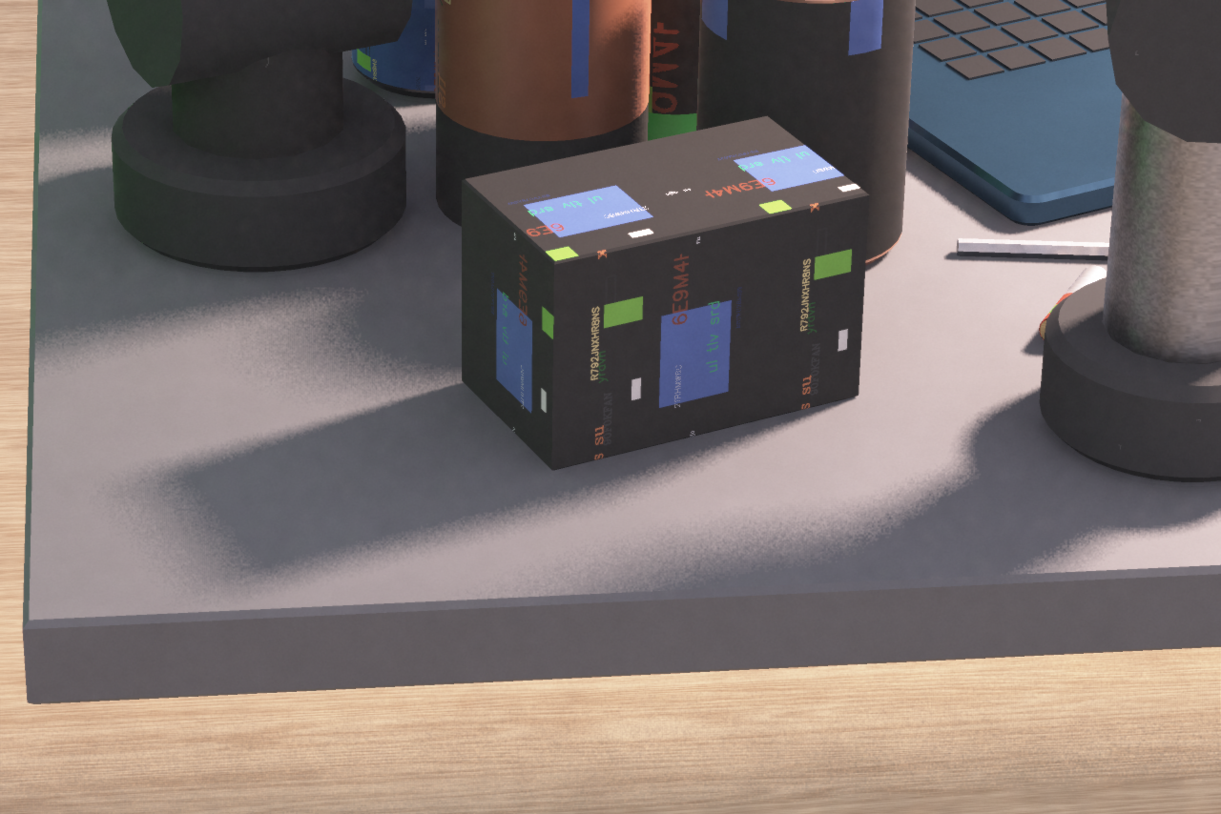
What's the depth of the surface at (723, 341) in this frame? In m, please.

1.28 m

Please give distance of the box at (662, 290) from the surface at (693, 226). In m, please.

0.02 m

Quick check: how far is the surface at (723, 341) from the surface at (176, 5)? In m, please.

0.22 m

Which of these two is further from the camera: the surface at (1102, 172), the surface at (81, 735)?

The surface at (81, 735)

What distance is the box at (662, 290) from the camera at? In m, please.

1.26 m

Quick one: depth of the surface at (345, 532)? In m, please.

1.24 m

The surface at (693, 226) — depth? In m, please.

1.26 m

